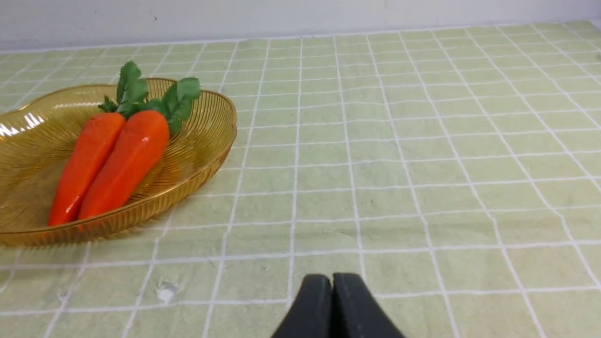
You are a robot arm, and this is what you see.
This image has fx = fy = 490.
Input: How far is the spot at pixel column 534, row 102 from where the picture was taken?
Output: 20.0 inches.
Input: How far is the spot at pixel column 512, row 8 from where the picture was taken?
Output: 28.2 inches.
Input: How far is the spot at pixel column 463, row 108 from where the picture was taken?
Output: 20.0 inches.
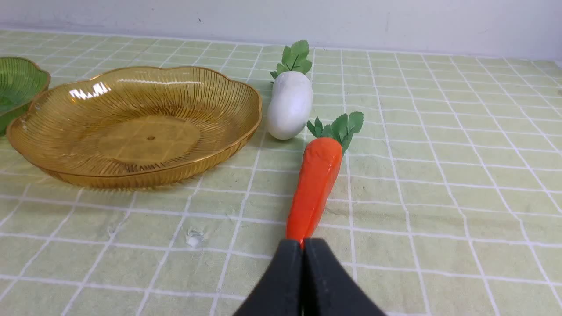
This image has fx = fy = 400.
Input: How far is the spot at pixel column 420, row 228 from where the picture was taken?
Output: 13.3 inches.
Input: How far is the spot at pixel column 156, row 84 from where the picture was taken?
Output: 20.3 inches.
Input: How far is the spot at pixel column 434, row 289 from where the picture was taken?
Output: 11.2 inches.
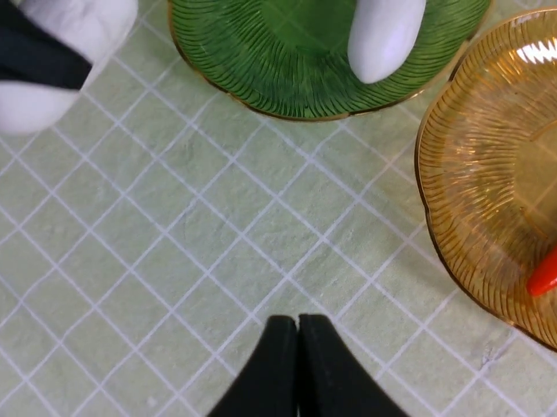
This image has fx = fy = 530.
Input: How far is the spot at pixel column 413, row 295 from where the picture was taken?
Output: 14.9 inches.
Input: How far is the spot at pixel column 163, row 306 from where the picture was taken?
Output: 15.9 inches.
Input: How far is the spot at pixel column 369, row 154 from where the picture was taken?
Output: 15.8 inches.
